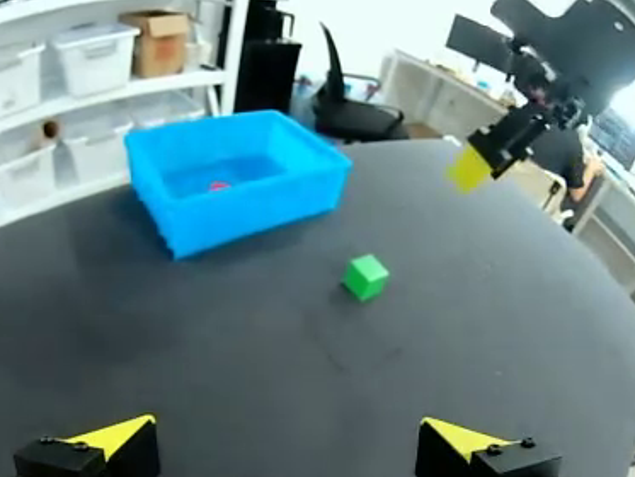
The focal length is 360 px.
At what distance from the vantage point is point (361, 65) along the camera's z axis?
2.438 meters

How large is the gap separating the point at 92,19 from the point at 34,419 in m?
1.733

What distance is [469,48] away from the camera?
100.65 inches

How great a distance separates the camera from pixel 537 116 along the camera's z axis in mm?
190

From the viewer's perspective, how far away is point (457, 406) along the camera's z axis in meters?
0.286

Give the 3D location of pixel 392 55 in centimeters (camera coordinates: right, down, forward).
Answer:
(59.4, -143.2, 249.7)

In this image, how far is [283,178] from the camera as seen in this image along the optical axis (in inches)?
14.50

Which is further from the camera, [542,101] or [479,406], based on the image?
[479,406]

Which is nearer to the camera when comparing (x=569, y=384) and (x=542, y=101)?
(x=542, y=101)

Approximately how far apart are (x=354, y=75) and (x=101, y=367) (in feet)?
6.491

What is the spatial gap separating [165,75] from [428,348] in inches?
54.83

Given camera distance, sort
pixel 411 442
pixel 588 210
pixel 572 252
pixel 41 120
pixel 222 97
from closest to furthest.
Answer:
pixel 411 442, pixel 572 252, pixel 41 120, pixel 222 97, pixel 588 210

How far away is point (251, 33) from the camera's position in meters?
1.606

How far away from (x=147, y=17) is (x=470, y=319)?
54.37 inches

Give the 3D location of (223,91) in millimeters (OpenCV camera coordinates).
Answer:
(-395, -662, 1459)

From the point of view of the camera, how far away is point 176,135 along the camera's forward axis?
0.420 metres

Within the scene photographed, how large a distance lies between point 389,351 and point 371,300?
2.42 inches

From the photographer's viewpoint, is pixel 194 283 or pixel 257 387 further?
pixel 194 283

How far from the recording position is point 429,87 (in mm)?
2854

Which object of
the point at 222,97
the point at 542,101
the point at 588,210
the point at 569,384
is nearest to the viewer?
the point at 542,101

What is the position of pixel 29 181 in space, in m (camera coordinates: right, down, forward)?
(-1.135, -0.281, 1.093)

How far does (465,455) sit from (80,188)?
5.276 feet

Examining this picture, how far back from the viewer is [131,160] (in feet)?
1.180
